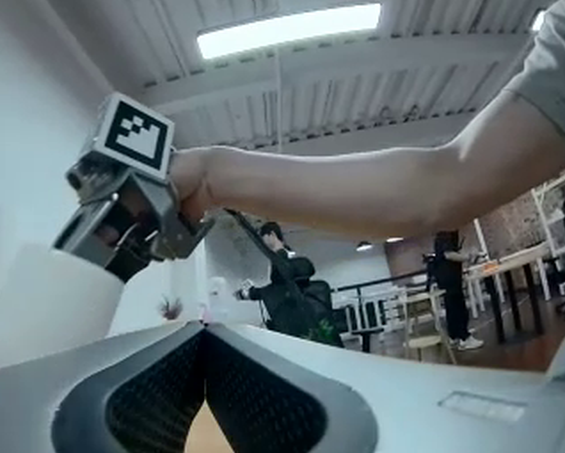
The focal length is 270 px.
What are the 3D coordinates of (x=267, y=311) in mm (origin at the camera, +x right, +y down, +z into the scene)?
(-81, 541, 1726)

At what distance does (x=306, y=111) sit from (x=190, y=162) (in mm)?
3093

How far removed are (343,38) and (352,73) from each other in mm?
337

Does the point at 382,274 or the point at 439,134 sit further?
the point at 382,274

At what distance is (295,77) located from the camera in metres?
2.160

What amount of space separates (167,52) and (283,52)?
1039mm

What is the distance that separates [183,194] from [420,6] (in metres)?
2.831

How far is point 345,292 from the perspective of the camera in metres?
4.445

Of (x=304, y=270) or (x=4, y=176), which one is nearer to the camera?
(x=4, y=176)

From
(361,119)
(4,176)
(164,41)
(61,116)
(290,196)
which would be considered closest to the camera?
(290,196)

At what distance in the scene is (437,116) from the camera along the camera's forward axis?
372.5cm

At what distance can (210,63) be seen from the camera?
2.046 metres

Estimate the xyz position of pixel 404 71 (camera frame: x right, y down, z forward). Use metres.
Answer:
(1.428, -1.604, 2.702)

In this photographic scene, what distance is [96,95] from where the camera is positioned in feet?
5.007

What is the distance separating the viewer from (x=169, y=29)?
159.4 cm

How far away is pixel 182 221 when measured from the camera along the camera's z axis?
25.8 cm

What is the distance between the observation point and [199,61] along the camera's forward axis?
199.3cm

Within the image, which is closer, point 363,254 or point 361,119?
point 361,119

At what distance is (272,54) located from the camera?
2110 mm

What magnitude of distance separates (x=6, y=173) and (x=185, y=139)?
94.53 inches

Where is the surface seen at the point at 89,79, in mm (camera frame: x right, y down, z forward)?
(-1368, -1081, 1424)

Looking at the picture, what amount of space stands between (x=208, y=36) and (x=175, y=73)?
103.2 centimetres

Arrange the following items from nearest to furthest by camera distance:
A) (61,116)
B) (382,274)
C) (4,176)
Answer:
(4,176) → (61,116) → (382,274)
